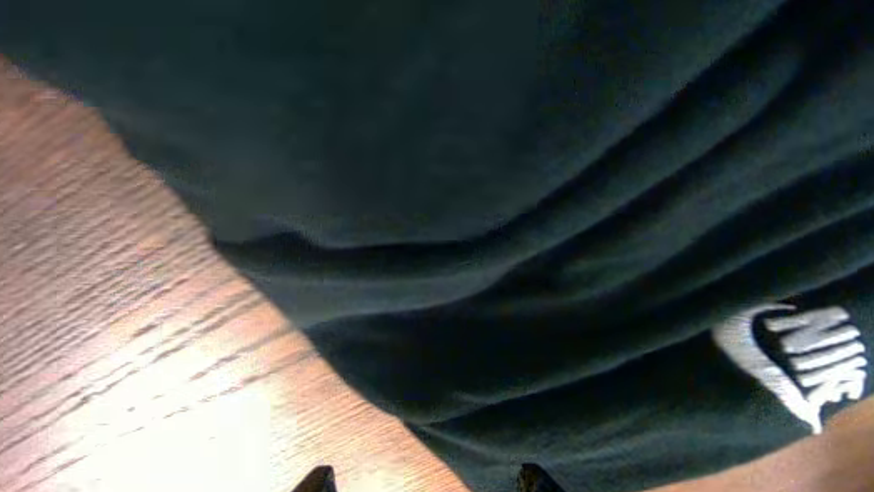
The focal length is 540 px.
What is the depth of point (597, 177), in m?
0.087
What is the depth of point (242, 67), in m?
0.073
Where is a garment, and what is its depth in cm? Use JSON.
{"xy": [514, 185], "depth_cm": 8.6}
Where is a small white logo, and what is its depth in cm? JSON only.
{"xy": [821, 347], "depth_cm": 11.1}
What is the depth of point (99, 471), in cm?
15.1
